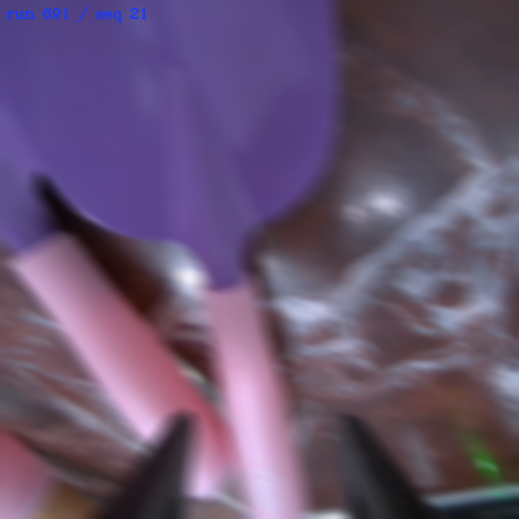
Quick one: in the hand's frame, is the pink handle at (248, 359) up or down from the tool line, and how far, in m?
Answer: up by 0.019
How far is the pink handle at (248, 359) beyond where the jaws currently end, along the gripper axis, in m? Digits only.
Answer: 0.008
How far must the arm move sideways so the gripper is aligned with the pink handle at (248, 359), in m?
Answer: left by 0.006
